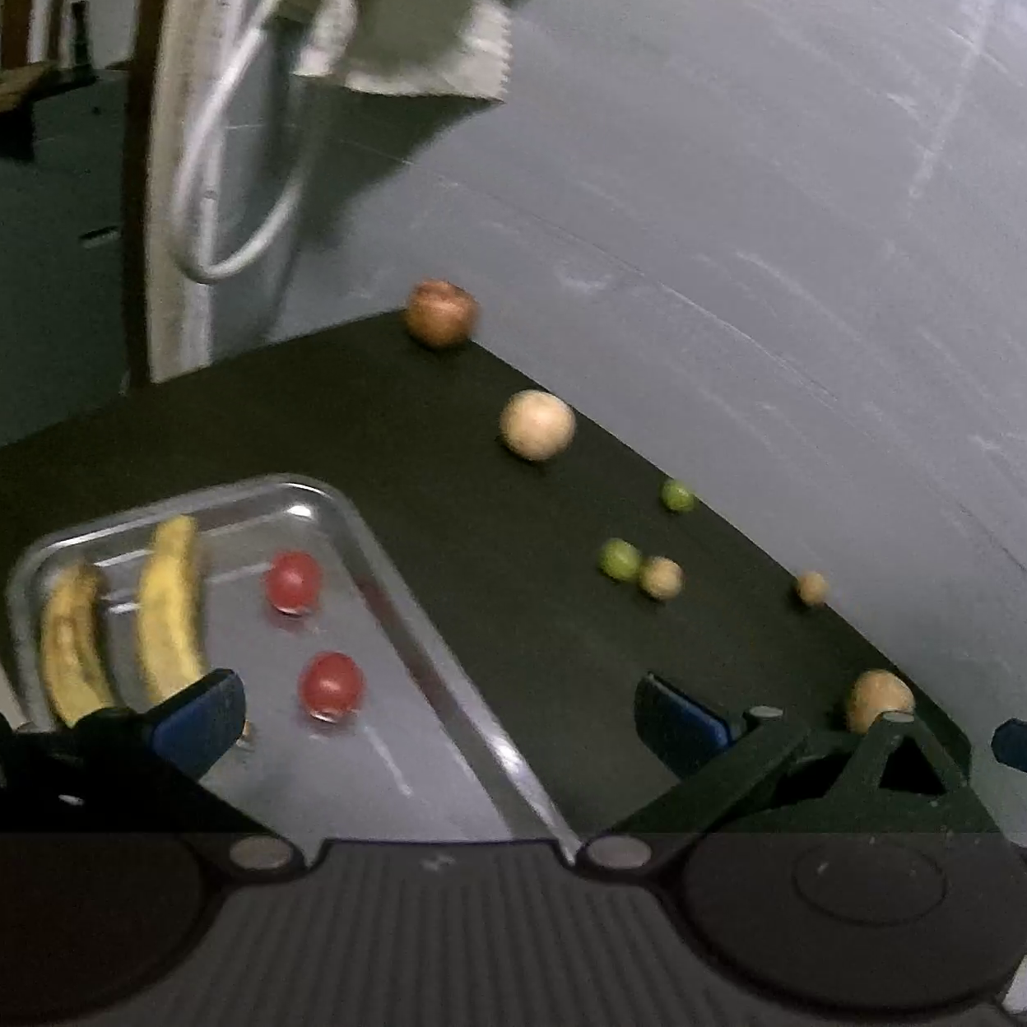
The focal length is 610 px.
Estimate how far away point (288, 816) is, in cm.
24.4
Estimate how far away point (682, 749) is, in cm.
12.2
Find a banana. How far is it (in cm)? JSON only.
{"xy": [74, 679], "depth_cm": 22.7}
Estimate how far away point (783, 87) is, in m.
0.29
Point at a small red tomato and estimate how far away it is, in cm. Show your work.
Position in the image: (331, 690)
Opposite edges: (306, 711), (354, 663)
Span in pixels = sqrt((354 - 306)^2 + (711 - 663)^2) = 68 px
Actual span ≈ 3.1 cm
Depth = focal length * actual span / span in pixels = 610 * 3.1 / 68 = 27.8 cm
